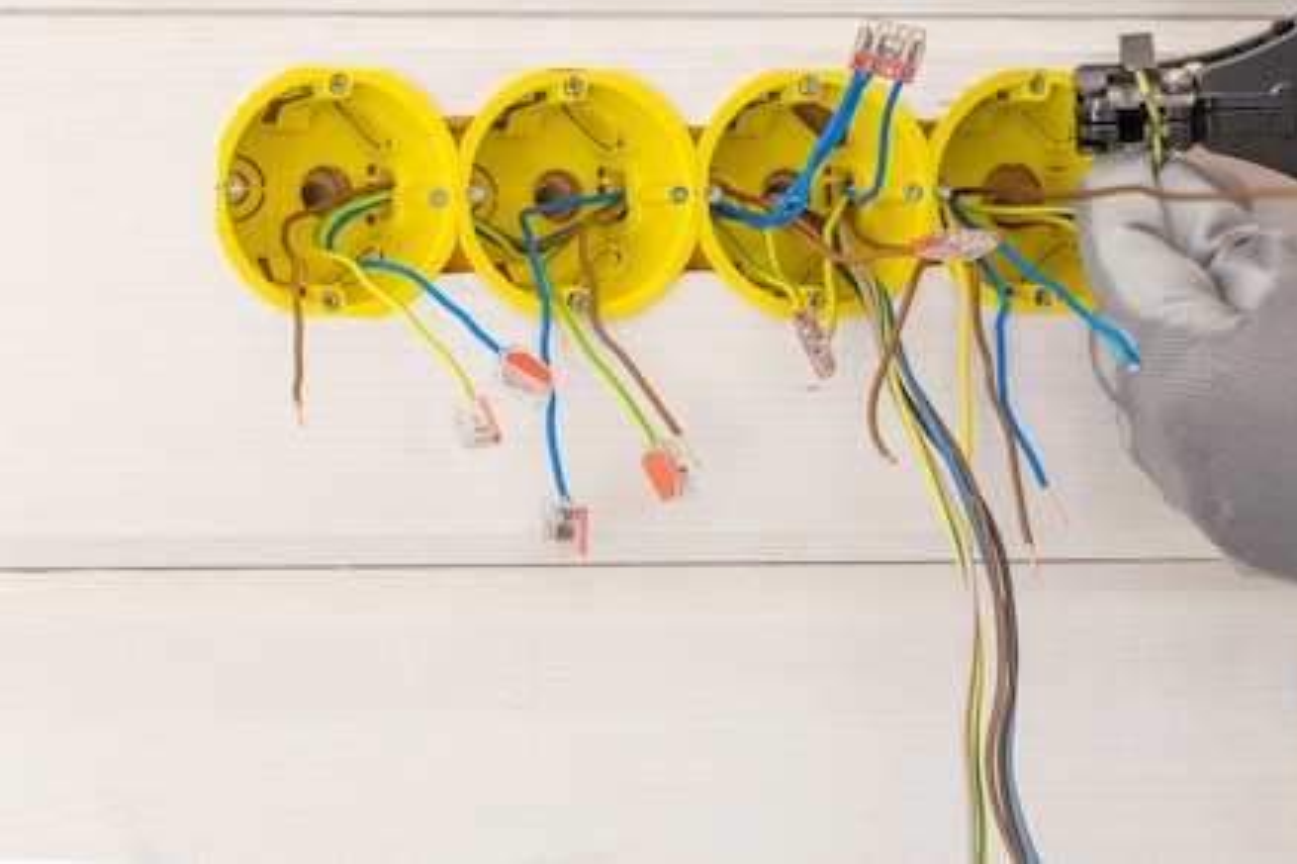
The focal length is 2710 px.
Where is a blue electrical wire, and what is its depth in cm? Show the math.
Location: (547, 316)
Endpoints: (553, 203), (556, 494)
Span in the image = sqrt((556 - 553)^2 + (494 - 203)^2) = 291 px
True span: about 8.3 cm
Distance = focal length * true span / span in the image = 2710 * 8.3 / 291 = 77.3 cm
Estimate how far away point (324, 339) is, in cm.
79.7
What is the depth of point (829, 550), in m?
0.804
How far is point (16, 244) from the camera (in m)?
0.793
